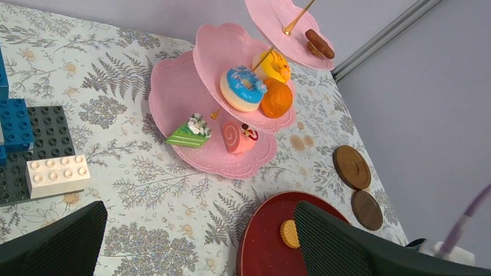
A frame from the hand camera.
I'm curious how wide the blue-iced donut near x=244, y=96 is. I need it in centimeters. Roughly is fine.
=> About 6 centimeters
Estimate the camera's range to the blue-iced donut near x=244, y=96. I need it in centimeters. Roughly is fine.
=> About 44 centimeters
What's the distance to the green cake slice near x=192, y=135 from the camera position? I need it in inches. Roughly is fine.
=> About 19 inches
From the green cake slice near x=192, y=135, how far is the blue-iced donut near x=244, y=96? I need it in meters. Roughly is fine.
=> About 0.10 meters
